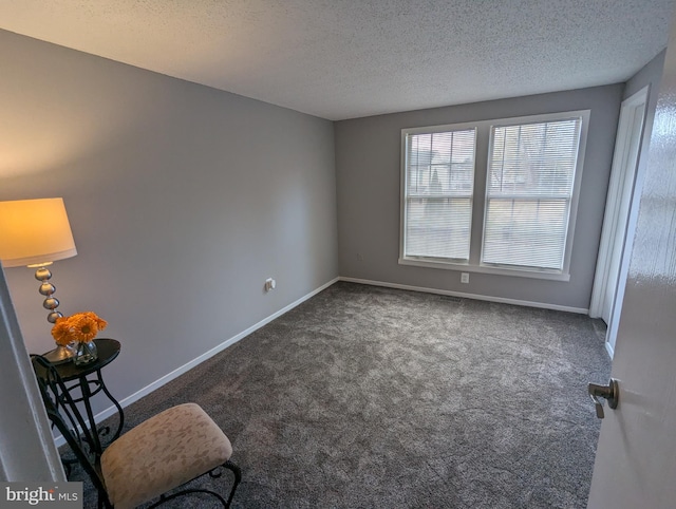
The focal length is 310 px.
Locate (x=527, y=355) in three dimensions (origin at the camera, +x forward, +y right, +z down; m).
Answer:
(2.71, 1.68, 0.89)

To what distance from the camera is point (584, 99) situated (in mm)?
3029

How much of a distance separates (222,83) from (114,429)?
2.70 meters

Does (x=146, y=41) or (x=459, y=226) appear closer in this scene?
(x=146, y=41)

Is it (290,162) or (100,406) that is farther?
(290,162)

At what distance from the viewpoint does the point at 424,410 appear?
2.10 meters

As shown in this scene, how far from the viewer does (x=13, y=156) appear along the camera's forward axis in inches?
65.2

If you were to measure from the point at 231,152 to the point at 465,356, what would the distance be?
2826 mm

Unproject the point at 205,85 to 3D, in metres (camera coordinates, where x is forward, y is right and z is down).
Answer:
(2.57, -1.11, -1.42)

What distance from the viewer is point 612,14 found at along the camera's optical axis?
167 centimetres

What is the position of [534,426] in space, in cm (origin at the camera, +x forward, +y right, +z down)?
(193, 124, 108)

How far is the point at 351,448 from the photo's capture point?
1.81 metres

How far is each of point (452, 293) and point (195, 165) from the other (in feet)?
11.1

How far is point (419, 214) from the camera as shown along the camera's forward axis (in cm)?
414

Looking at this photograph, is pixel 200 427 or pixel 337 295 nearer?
pixel 200 427

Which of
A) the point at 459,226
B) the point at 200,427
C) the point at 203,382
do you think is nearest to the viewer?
the point at 200,427

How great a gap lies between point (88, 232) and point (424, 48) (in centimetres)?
248

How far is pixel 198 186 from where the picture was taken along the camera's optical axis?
260 cm

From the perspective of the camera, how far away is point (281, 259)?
3662 millimetres

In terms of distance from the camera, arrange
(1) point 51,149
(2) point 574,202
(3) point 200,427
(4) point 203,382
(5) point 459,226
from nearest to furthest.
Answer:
1. (3) point 200,427
2. (1) point 51,149
3. (4) point 203,382
4. (2) point 574,202
5. (5) point 459,226

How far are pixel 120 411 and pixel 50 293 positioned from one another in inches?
32.7

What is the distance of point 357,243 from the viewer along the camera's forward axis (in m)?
4.66

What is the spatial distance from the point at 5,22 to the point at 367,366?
3.04m
